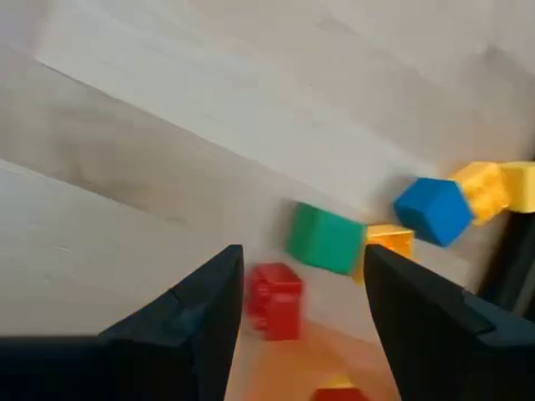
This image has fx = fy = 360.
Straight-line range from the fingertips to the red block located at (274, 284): 87 millimeters.
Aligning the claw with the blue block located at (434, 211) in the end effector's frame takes 82 millimeters to the right and 24 millimeters down.
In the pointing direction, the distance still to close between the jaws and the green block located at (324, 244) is 78 millimeters.
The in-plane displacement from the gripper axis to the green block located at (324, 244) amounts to 15 millimeters to the right and 34 millimeters down.
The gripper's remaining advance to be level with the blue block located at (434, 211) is 102 millimeters.
